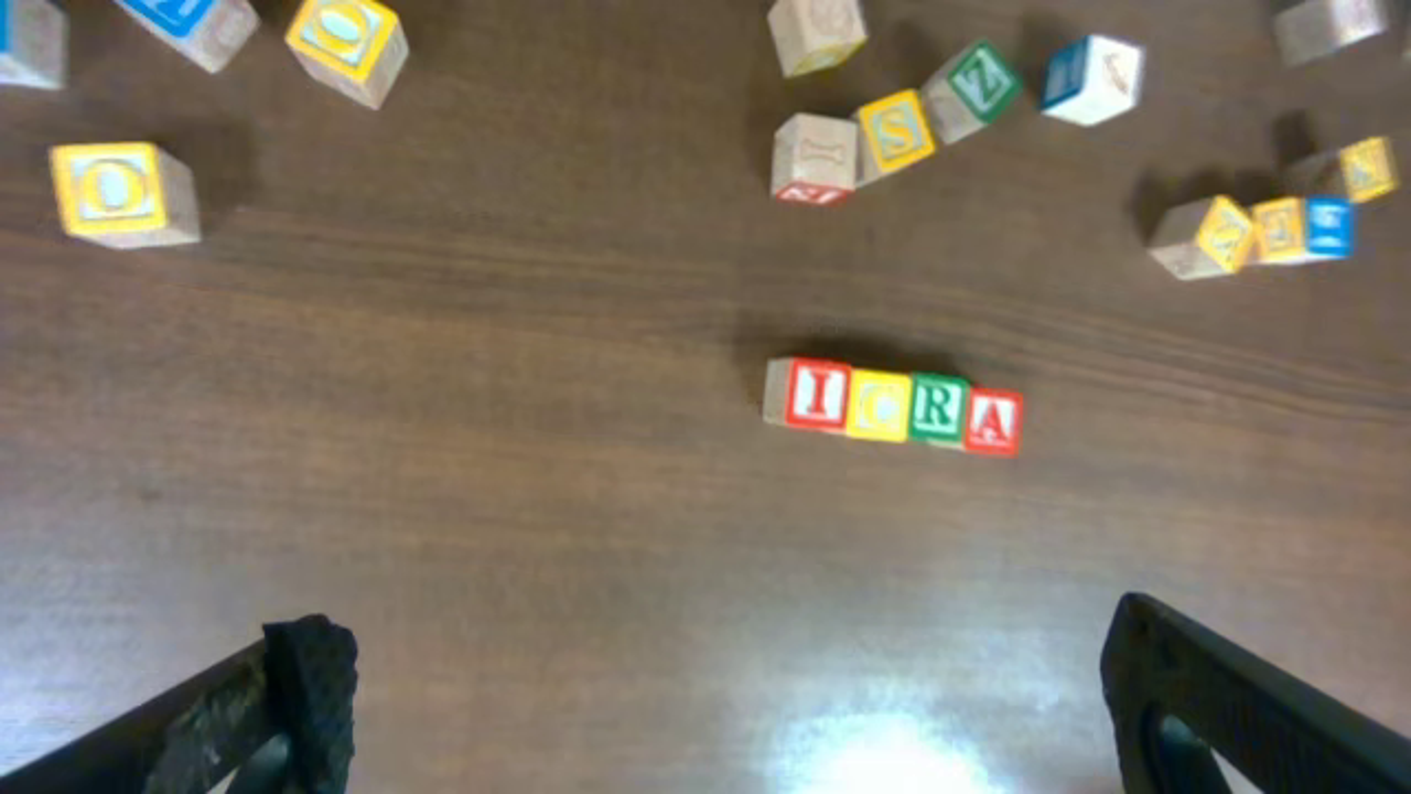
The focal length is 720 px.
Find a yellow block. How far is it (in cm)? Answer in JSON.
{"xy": [878, 398], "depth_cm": 32.7}
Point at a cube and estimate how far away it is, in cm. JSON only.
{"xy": [1099, 67], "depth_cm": 35.2}
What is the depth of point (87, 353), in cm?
27.5
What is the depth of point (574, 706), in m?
0.327
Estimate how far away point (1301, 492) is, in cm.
43.3
